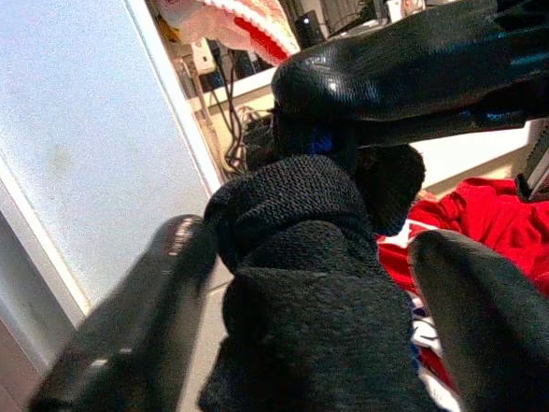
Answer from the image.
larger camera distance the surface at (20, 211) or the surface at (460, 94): The surface at (20, 211)
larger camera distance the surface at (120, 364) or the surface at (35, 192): The surface at (35, 192)
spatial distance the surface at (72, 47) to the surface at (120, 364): 0.26 meters
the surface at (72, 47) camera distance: 0.25 meters
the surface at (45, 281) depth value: 0.28 meters
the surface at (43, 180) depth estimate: 0.27 meters
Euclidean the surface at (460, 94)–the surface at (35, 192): 0.28 meters
